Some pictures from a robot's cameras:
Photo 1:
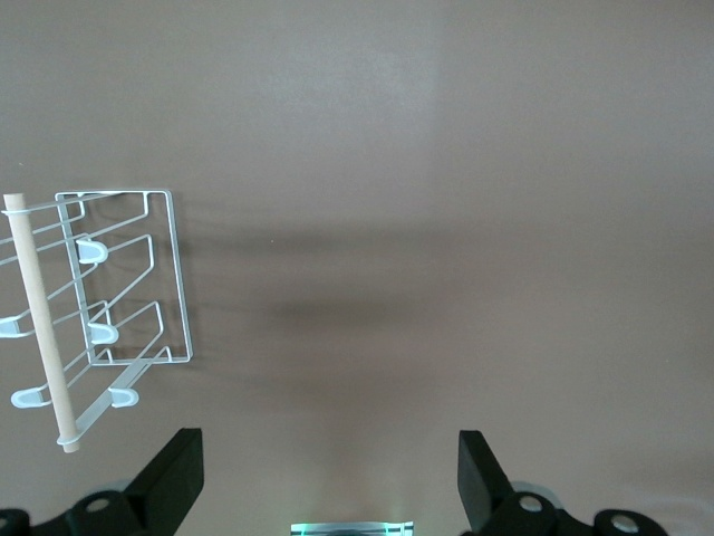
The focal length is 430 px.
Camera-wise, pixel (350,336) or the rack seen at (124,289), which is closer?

rack seen at (124,289)

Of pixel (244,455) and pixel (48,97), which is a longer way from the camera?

pixel (244,455)

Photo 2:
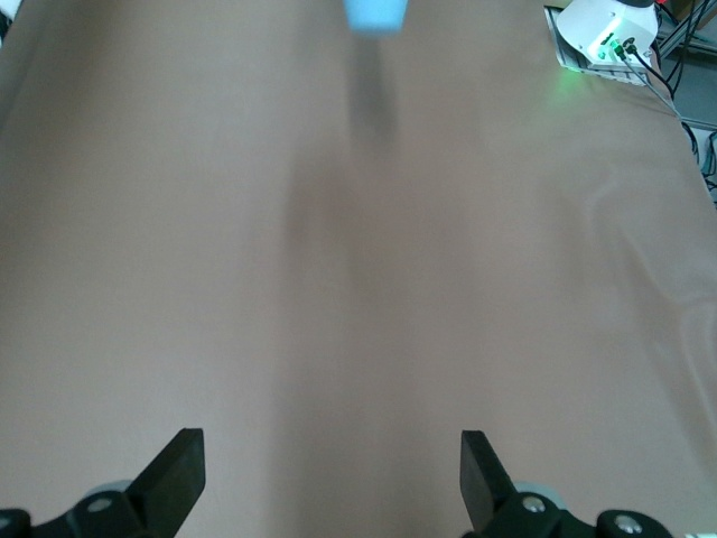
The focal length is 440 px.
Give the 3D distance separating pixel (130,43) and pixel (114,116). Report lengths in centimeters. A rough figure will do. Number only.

14

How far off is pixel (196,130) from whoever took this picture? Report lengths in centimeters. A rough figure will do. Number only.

60

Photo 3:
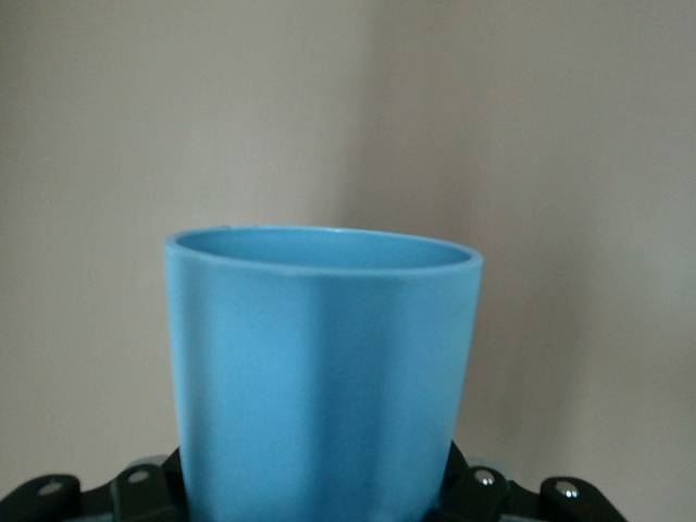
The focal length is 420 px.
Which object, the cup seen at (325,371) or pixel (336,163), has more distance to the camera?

pixel (336,163)

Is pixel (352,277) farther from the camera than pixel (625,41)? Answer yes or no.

No.

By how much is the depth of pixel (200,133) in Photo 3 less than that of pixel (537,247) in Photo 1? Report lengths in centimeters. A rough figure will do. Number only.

18

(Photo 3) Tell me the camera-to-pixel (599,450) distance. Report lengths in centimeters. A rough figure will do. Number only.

44

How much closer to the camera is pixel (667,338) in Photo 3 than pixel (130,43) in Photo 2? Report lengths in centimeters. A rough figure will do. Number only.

19

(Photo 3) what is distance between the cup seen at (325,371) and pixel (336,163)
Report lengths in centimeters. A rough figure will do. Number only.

34

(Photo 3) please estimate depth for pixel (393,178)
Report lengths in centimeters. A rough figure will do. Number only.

40

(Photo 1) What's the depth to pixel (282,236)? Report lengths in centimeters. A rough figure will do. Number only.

54

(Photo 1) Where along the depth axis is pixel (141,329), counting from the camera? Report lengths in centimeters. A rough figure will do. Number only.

57

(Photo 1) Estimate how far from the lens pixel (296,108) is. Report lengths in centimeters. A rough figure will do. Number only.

49

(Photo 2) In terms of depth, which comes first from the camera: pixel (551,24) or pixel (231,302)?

pixel (231,302)

